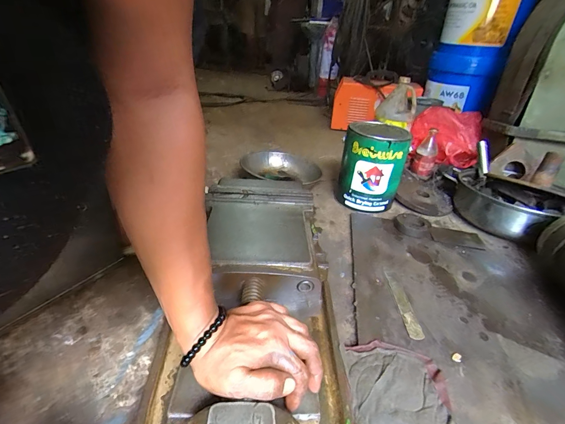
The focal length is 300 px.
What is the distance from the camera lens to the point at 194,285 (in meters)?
0.271

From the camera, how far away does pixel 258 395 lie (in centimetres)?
25.1

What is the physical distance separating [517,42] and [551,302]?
3.936ft

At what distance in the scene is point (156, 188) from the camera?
0.237 metres

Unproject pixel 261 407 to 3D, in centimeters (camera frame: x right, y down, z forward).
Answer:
(-1.7, 16.3, 25.3)

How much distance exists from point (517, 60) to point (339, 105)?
76.6 centimetres

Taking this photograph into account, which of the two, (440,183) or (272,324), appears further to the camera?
(440,183)

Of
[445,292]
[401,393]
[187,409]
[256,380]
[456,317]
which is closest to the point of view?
[256,380]

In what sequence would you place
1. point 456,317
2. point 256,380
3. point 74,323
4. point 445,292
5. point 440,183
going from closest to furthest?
1. point 256,380
2. point 74,323
3. point 456,317
4. point 445,292
5. point 440,183

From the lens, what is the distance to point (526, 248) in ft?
2.327

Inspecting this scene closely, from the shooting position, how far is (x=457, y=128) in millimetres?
1186

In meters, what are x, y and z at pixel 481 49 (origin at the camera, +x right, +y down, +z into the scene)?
(0.956, -0.780, 1.459)

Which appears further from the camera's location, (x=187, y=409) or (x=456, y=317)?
(x=456, y=317)

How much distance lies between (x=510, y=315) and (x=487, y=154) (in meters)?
0.608

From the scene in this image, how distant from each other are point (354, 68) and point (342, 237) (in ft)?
5.264

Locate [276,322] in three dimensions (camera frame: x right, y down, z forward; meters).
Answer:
(-0.006, 0.110, 0.303)

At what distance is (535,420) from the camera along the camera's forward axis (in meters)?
0.380

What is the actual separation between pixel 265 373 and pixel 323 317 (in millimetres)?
226

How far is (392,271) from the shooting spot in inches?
24.03

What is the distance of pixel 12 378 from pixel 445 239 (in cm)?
83.3

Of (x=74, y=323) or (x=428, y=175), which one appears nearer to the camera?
(x=74, y=323)

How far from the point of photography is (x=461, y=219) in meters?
0.839

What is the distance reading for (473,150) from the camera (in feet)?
3.615
